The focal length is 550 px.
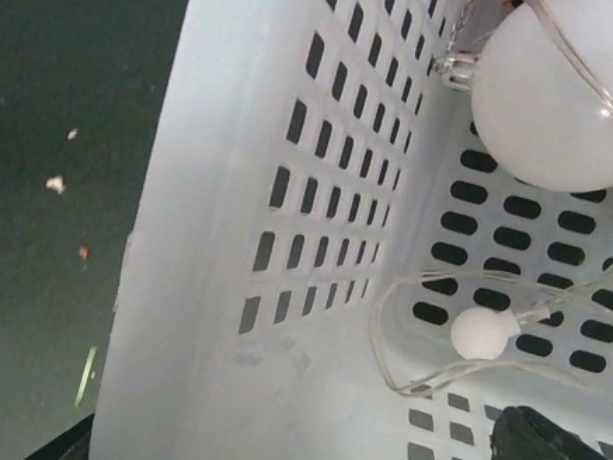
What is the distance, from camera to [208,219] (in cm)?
7.1

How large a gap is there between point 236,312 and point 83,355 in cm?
12.6

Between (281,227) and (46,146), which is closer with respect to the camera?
(281,227)

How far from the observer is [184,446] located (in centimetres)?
7.5

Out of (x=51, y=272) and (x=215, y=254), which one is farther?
(x=51, y=272)

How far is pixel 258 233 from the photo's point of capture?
3.29 inches

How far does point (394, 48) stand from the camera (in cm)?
11.9

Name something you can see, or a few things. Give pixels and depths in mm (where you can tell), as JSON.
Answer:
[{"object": "basket wall", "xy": [261, 372]}, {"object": "white ball", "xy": [549, 111], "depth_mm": 116}, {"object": "small white bead", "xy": [477, 331], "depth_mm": 162}]

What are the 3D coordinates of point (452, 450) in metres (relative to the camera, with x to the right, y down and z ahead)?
(0.037, 0.056, 0.137)

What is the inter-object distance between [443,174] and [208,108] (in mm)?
113

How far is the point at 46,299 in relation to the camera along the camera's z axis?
0.616 ft

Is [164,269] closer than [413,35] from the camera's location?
Yes

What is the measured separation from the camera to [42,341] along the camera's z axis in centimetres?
18.8

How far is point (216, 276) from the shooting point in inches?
2.91

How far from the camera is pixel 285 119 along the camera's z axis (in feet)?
0.263

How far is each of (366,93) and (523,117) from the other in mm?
36

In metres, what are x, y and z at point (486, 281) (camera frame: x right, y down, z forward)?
(0.055, 0.016, 0.169)

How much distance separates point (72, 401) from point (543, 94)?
17.4 centimetres
